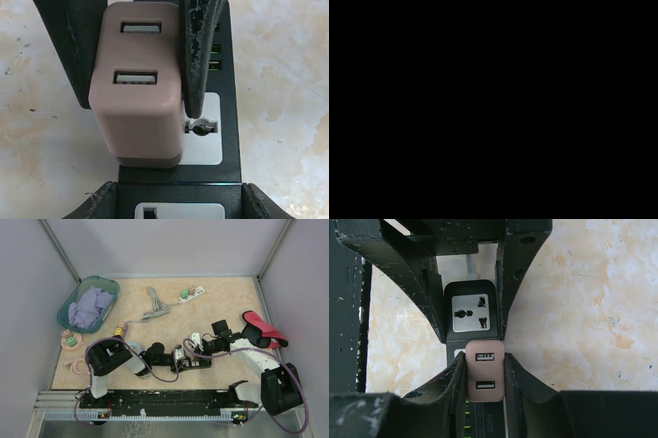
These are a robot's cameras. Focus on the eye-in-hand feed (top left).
To pick up the pink two-port USB plug at (138,105), how wide is it across? Tell me briefly. About 0.025 m across.
what length is the pink two-port USB plug at (138,105)
Tell me briefly. I'd put the pink two-port USB plug at (138,105) at 0.055 m.
Give me the range from the camera to the pink two-port USB plug at (138,105). Tell me briefly. I'd say 0.098 m.
